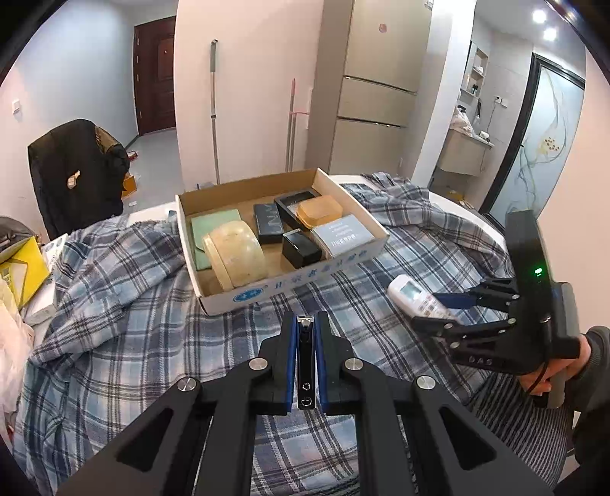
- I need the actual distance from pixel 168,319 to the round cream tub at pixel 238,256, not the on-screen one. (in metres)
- approximately 0.106 metres
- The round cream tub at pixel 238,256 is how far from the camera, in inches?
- approximately 7.9 inches
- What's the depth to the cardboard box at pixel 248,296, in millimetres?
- approximately 224 millimetres
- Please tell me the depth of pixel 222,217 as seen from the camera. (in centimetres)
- approximately 31.3 centimetres
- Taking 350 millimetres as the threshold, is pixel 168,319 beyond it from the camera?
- nope
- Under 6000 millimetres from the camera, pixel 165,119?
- yep
